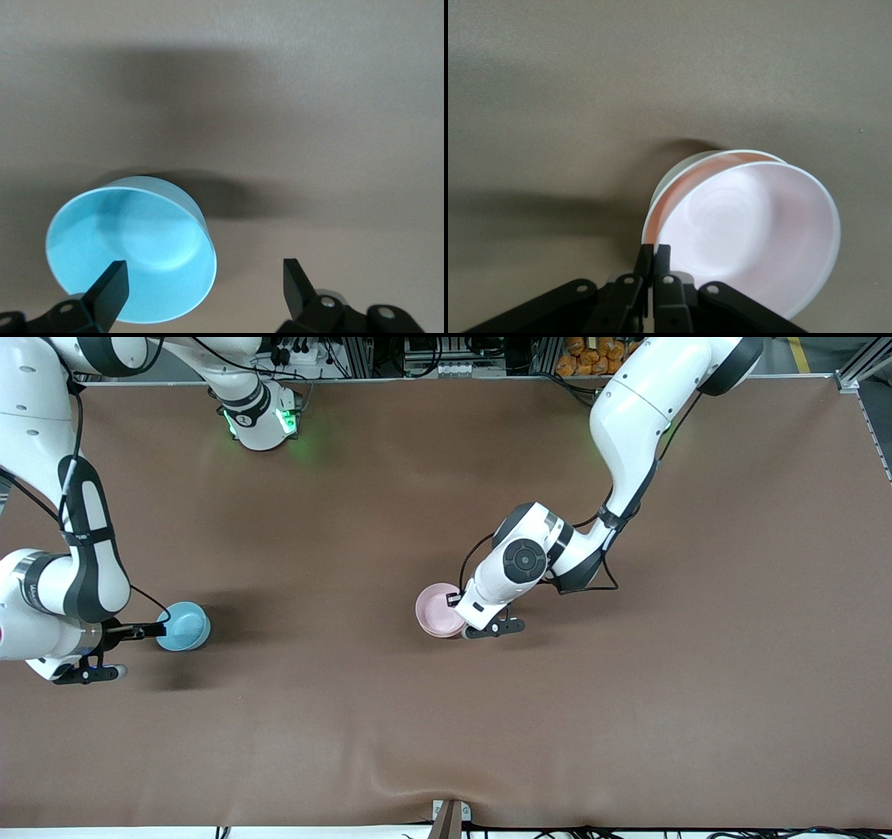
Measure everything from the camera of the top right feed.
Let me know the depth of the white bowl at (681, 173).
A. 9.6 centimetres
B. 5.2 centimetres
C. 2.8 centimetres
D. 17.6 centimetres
D
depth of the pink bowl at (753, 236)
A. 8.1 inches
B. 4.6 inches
A
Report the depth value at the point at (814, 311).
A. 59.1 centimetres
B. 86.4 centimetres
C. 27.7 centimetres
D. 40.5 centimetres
C
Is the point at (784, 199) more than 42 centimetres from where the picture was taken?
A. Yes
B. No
B
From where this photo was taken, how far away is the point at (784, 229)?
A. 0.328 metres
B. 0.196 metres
B
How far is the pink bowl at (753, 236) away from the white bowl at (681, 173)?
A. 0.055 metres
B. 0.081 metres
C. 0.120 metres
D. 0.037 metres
B
